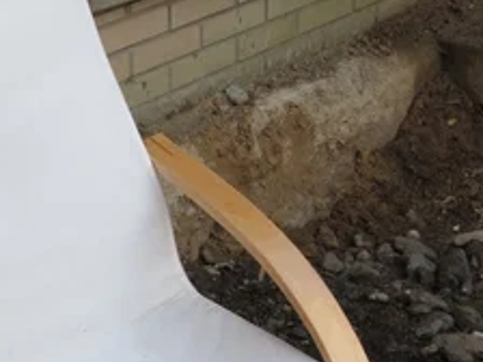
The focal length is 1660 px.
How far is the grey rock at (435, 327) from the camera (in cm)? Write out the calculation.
Endpoints: (415, 333), (453, 317)
Real size ≈ 10.3 cm
Apparent size = sqrt((453 - 415)^2 + (333 - 317)^2) = 41 px
Distance from the camera = focal length * real size / apparent size = 1660 * 10.3 / 41 = 417.0 cm
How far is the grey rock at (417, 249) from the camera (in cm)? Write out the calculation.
Endpoints: (393, 247), (435, 252)
Real size ≈ 11.6 cm
Apparent size = sqrt((435 - 393)^2 + (252 - 247)^2) = 42 px
Distance from the camera = focal length * real size / apparent size = 1660 * 11.6 / 42 = 458.5 cm
